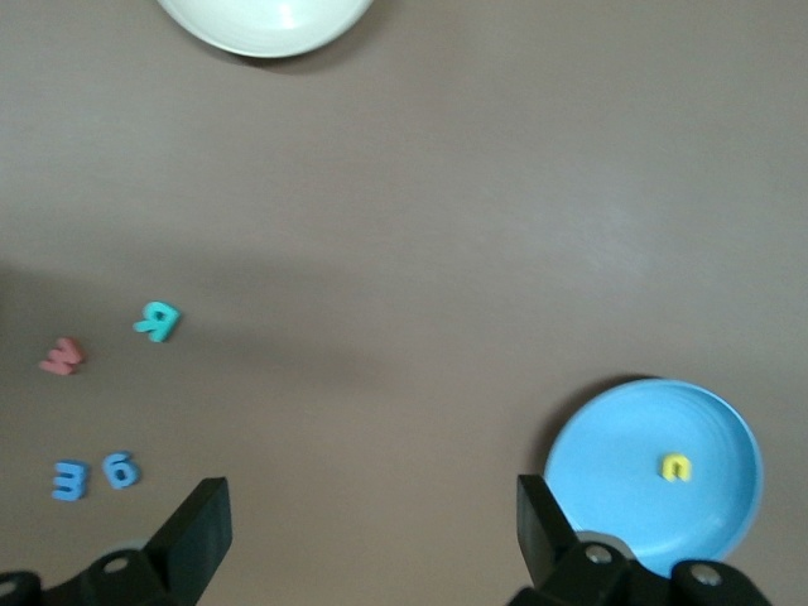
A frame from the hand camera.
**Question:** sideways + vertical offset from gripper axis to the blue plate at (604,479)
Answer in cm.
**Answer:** right: 19.9 cm, then down: 13.7 cm

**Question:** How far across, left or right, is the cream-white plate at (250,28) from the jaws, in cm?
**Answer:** left: 11.7 cm

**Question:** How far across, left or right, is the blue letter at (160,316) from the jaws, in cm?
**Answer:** left: 20.8 cm

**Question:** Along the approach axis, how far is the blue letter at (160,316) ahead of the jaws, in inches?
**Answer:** 11.1 in

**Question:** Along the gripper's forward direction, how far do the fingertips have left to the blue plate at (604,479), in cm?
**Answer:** 27.7 cm

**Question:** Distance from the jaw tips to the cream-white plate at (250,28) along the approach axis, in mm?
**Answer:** 273 mm

